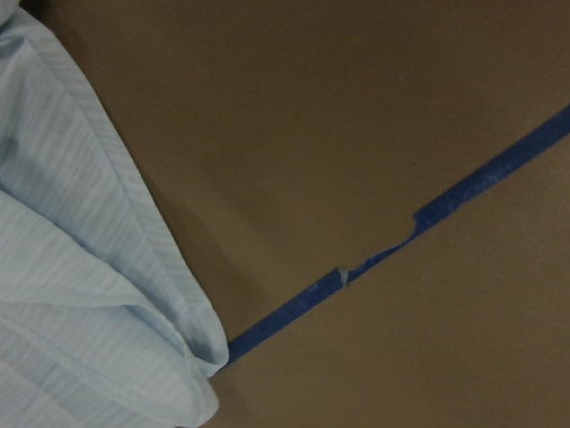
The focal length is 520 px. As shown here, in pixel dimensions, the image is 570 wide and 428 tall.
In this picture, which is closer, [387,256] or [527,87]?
[527,87]

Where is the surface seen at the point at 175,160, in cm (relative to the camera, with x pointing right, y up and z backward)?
(-5.1, 2.5, -23.9)

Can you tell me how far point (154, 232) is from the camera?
25.3 cm

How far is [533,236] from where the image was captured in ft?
0.75

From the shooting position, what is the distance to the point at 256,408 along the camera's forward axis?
0.28m

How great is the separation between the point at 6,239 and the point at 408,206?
19.6 centimetres

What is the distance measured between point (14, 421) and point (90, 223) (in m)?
0.13

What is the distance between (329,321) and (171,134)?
116 mm

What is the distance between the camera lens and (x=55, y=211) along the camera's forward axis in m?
0.26

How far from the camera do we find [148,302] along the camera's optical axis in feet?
0.85

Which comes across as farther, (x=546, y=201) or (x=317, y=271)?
(x=317, y=271)

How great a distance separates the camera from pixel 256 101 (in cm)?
22.5

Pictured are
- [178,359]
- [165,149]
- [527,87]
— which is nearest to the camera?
[527,87]

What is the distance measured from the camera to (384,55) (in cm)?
21.2

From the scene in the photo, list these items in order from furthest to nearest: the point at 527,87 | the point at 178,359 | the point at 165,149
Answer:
the point at 178,359, the point at 165,149, the point at 527,87

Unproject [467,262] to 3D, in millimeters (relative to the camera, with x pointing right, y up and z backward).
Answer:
(82, -22, -237)

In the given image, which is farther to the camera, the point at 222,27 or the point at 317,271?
the point at 317,271

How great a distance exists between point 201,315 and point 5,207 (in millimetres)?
111

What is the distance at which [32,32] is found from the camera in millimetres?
227

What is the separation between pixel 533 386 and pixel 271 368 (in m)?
0.12

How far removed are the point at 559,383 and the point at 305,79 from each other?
0.18 metres

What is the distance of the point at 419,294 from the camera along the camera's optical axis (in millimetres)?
244

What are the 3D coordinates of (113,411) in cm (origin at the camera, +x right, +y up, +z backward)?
(-9.0, -10.3, -27.3)
